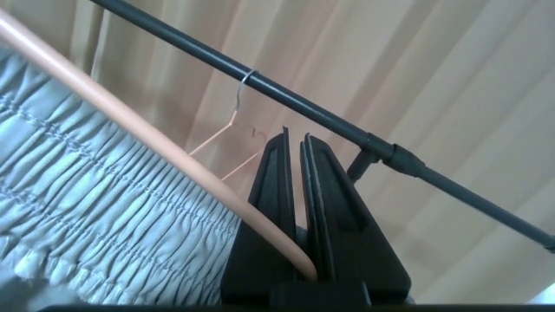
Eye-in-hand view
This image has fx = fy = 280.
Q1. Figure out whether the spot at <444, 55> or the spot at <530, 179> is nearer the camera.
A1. The spot at <444, 55>

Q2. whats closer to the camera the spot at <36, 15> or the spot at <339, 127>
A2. The spot at <339, 127>

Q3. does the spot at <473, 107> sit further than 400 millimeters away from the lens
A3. Yes

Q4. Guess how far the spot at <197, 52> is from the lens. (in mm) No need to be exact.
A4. 360 millimeters

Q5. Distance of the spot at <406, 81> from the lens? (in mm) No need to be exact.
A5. 628 millimeters

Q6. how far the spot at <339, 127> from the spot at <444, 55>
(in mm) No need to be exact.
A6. 410 millimeters

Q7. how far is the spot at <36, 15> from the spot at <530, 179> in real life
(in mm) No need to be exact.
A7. 1234 millimeters

